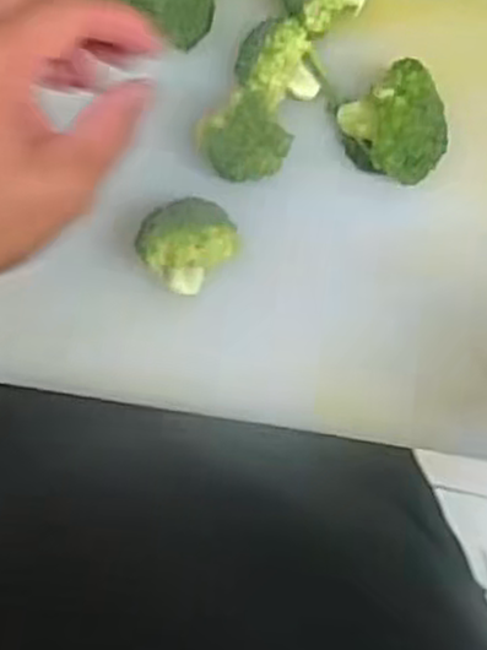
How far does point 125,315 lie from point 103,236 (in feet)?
0.14

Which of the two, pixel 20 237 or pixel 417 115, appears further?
pixel 417 115

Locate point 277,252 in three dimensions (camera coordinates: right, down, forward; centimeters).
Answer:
(1.8, -3.8, 48.1)

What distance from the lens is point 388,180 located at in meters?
0.48

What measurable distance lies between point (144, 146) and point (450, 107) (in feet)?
0.55

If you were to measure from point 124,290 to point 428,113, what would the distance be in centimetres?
17.8

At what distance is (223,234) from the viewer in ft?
1.52

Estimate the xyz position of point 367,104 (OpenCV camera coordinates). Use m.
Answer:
(0.064, -0.115, 0.471)

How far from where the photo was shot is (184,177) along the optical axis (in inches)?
19.11

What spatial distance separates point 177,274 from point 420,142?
0.462 ft

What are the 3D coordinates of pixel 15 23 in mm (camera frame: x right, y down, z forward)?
(-78, -103, 314)

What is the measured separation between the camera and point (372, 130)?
47.2 centimetres

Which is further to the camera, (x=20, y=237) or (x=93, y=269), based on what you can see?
(x=93, y=269)

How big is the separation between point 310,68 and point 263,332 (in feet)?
0.47

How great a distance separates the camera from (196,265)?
46.3 centimetres

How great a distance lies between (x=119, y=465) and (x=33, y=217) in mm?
141

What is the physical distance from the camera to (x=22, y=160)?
0.33 m

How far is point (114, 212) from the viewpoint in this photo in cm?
47.5

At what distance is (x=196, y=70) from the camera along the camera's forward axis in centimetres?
48.5

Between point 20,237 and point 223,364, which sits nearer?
point 20,237

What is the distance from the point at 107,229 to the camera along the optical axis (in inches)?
18.69
